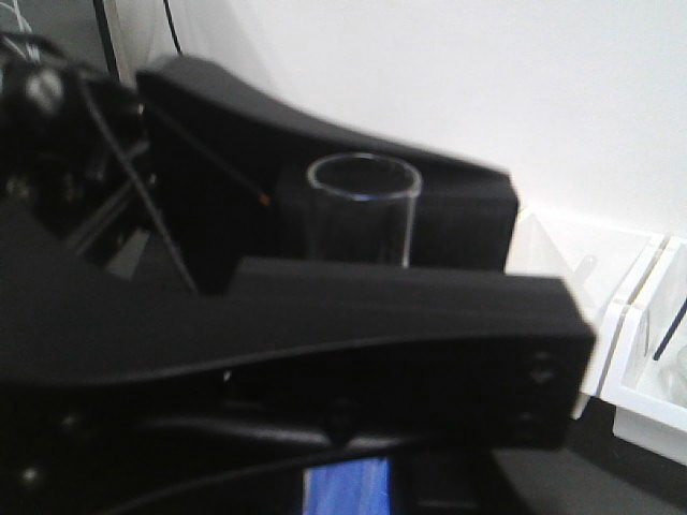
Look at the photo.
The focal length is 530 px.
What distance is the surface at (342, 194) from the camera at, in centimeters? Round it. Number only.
10
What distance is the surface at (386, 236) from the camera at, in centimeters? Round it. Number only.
10
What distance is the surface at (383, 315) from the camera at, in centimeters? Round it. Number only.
7
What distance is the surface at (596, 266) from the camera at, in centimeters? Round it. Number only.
64
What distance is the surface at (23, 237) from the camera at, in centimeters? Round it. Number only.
8
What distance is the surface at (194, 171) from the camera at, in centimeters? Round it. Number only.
14
